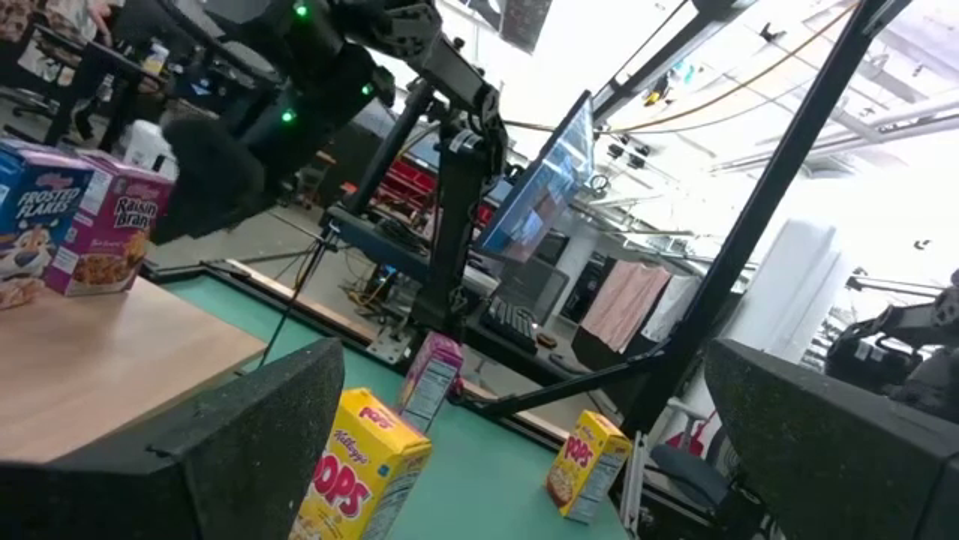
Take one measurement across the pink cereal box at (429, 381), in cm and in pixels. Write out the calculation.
True span ≈ 5.4 cm
Endpoints: (410, 372), (447, 391)
Apparent span = sqrt((447 - 410)^2 + (391 - 372)^2) = 42 px
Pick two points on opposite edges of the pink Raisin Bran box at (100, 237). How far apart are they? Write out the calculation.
True span ≈ 12.7 cm
Endpoints: (79, 295), (128, 166)
Apparent span = sqrt((128 - 79)^2 + (295 - 166)^2) = 138 px
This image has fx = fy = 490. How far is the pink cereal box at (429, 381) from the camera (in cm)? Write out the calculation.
Depth = focal length * true span / apparent span = 490 * 5.4 / 42 = 63.0 cm
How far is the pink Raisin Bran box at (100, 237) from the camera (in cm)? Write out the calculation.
Depth = focal length * true span / apparent span = 490 * 12.7 / 138 = 45.1 cm
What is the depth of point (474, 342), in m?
1.117
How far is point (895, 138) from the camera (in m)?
3.108
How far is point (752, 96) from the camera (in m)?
3.594
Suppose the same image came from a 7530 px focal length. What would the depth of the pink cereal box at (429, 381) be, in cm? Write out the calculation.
Depth = focal length * true span / apparent span = 7530 * 5.4 / 42 = 968.1 cm
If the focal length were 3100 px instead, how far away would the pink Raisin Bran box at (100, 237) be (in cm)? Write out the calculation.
Depth = focal length * true span / apparent span = 3100 * 12.7 / 138 = 285.3 cm
